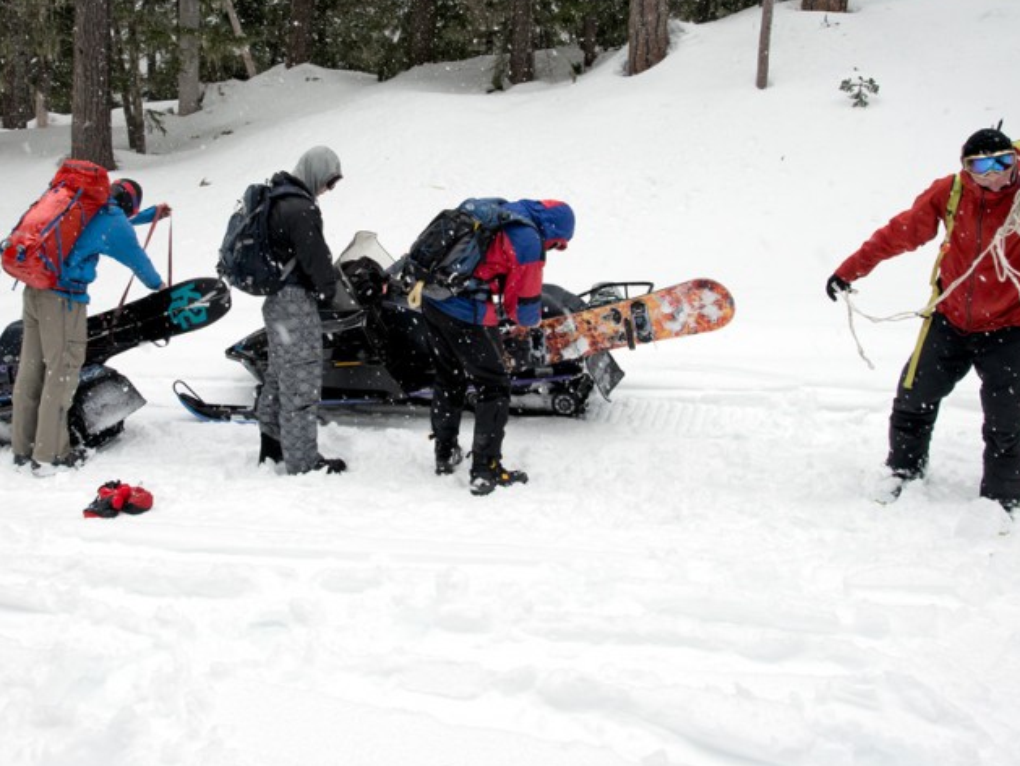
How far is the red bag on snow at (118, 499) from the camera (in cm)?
429.3
